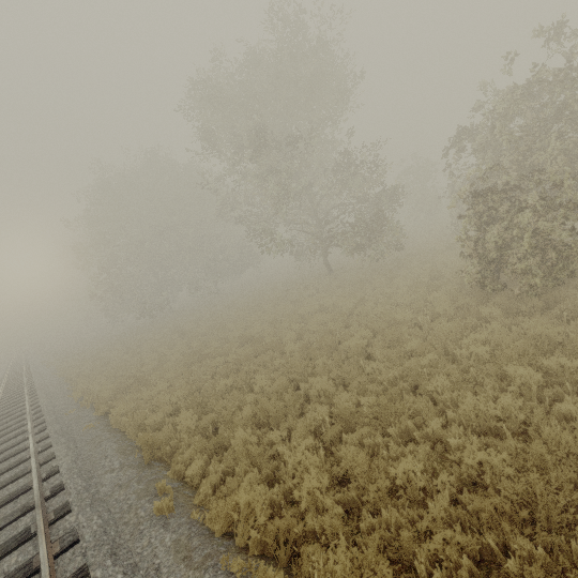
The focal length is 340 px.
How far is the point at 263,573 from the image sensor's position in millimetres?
4621

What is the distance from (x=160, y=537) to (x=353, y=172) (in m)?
19.4

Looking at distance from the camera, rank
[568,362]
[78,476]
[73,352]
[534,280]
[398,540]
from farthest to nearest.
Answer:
[73,352]
[534,280]
[78,476]
[568,362]
[398,540]

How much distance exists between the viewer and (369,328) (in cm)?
1206

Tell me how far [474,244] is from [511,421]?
6501 mm

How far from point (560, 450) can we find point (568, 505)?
2.87ft

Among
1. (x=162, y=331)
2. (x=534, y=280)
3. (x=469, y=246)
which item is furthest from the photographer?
(x=162, y=331)

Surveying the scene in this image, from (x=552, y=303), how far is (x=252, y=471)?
8650mm

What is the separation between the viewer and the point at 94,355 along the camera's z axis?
27.8 metres

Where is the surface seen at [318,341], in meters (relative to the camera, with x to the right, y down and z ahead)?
(0.97, 1.79, 12.04)

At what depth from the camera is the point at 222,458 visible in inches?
311

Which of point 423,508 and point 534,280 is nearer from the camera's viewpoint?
point 423,508

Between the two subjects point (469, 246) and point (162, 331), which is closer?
point (469, 246)

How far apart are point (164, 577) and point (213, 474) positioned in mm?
2129

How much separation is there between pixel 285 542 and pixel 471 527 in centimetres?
262

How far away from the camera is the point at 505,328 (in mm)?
9293

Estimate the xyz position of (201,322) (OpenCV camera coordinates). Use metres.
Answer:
(-6.49, 2.41, 25.03)

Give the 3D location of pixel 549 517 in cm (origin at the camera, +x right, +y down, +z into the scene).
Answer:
(305, 267, 440)

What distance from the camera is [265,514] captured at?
5587 mm

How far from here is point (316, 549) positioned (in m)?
4.75

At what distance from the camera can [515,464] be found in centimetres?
488

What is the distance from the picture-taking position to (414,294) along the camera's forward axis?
13.8 m

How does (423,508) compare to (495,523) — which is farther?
(423,508)
